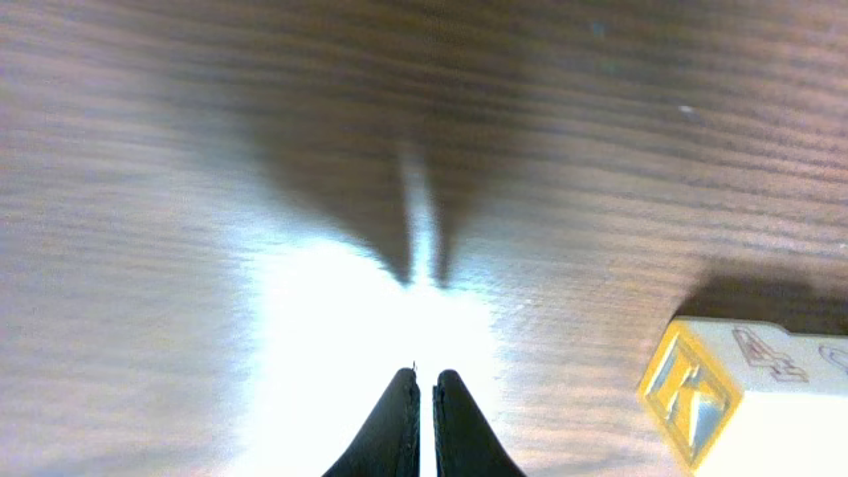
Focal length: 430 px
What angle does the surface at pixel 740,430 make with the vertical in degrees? 86°.
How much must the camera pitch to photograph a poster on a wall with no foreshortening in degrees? 62°.
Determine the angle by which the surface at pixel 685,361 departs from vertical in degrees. 3°.
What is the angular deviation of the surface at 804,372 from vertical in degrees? 1°.
